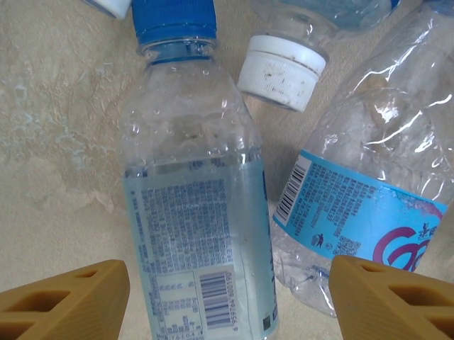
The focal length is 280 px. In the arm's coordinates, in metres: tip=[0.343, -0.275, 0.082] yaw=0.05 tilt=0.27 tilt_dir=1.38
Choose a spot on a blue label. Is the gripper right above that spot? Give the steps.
Blue label: pixel (339, 212)
Going straight down, the gripper lands at: (224, 255)
Gap right in the image ≈ 0.046 m
Gap up in the image ≈ 0.015 m
Image right, in the arm's axes = (cos(yaw), sin(yaw)) = (cos(0.05), sin(0.05)) = (0.999, 0.050)
Image up, in the arm's axes = (-sin(yaw), cos(yaw)) = (-0.050, 0.999)
Move = gap right × image right + gap up × image up = 0.046 × (0.999, 0.050) + 0.015 × (-0.050, 0.999) = (0.045, 0.017) m
Target = tip + move = (0.343, -0.275) + (0.045, 0.017) = (0.388, -0.258) m
Distance to move = √(0.045² + 0.017²) = 0.048 m
Lined up (within 0.02 m)? 0.048 ≥ 0.02, so no
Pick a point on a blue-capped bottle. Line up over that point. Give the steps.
Blue-capped bottle: pixel (196, 191)
Going straight down, the gripper lands at: (224, 255)
Gap right in the image ≈ -0.010 m
Gap up in the image ≈ 0.026 m
Image right, in the arm's axes = (cos(yaw), sin(yaw)) = (cos(0.05), sin(0.05)) = (0.999, 0.050)
Image up, in the arm's axes = (-sin(yaw), cos(yaw)) = (-0.050, 0.999)
Move = gap right × image right + gap up × image up = -0.010 × (0.999, 0.050) + 0.026 × (-0.050, 0.999) = (-0.011, 0.025) m
Target = tip + move = (0.343, -0.275) + (-0.011, 0.025) = (0.332, -0.250) m
Distance to move = √((-0.011)² + 0.025²) = 0.027 m
Lined up before moving (within 0.02 m)? 0.027 ≥ 0.02, so no
